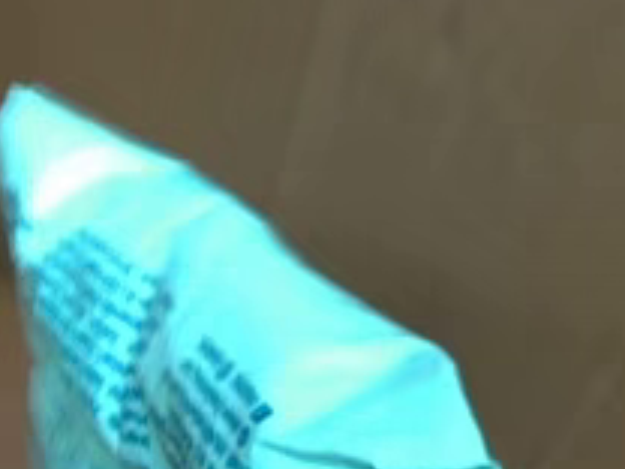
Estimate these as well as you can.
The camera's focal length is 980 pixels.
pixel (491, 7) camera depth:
30.4 centimeters
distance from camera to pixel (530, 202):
34.4 centimeters
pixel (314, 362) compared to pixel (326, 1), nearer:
pixel (314, 362)
